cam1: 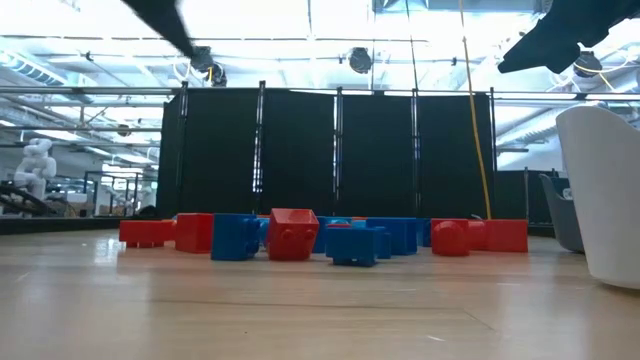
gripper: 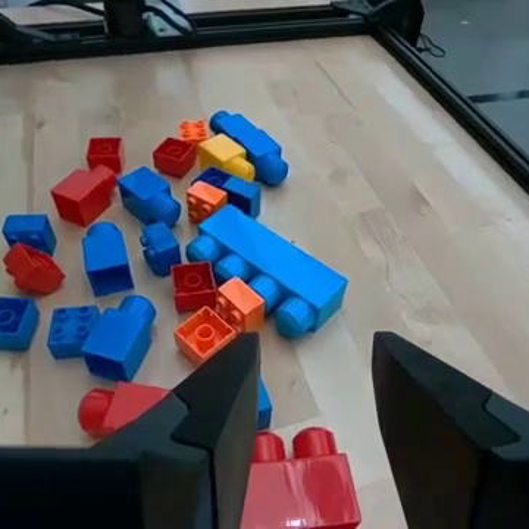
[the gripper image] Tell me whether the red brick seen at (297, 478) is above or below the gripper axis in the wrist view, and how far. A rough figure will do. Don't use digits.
one hundred fifty-one millimetres down

